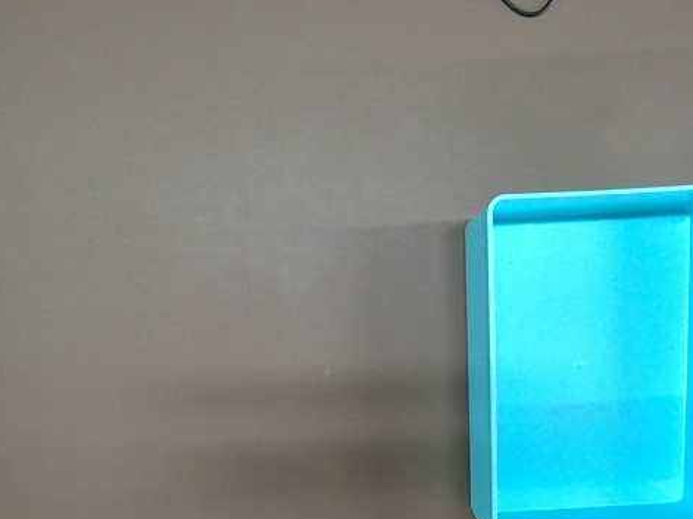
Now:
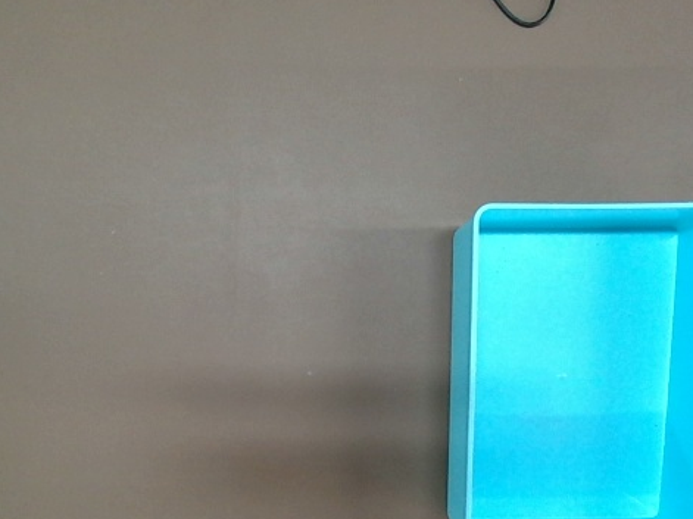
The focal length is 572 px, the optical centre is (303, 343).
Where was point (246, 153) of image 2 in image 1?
[254, 156]
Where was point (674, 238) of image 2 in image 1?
[686, 221]
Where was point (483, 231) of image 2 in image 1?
[497, 223]
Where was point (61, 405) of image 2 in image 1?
[80, 415]
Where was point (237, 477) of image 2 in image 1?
[259, 479]
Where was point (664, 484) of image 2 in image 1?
[687, 468]
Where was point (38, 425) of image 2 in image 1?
[59, 437]
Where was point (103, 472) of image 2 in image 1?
[125, 481]
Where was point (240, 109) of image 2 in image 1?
[246, 112]
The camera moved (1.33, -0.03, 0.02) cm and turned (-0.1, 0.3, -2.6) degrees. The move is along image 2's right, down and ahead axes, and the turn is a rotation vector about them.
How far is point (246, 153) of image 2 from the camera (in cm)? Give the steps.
Match in image 1: (254, 156)
Lens distortion: small
Without the rotation = (254, 156) rotated by (0.1, -0.3, 2.6) degrees = (260, 153)
Parallax in x = 260 - 246 = 14 px
Pixels from centre = 260 - 303 = -43 px
Depth = (focal length * move right - pixels from centre * move ahead) / parallax = (572 * 1.33 - (-43) * 0.02) / 14 = (760.76 - (-0.86)) / 14 = 761.62 / 14 = 54.4 cm
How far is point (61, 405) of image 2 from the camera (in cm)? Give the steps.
Match in image 1: (80, 415)
Lens distortion: small
Without the rotation = (80, 415) rotated by (0.1, -0.3, 2.6) degrees = (74, 404)
Parallax in x = 74 - 61 = 13 px
Pixels from centre = 74 - 303 = -229 px
Depth = (focal length * move right - pixels from centre * move ahead) / parallax = (572 * 1.33 - (-229) * 0.02) / 13 = (760.76 - (-4.58)) / 13 = 765.34 / 13 = 58.9 cm
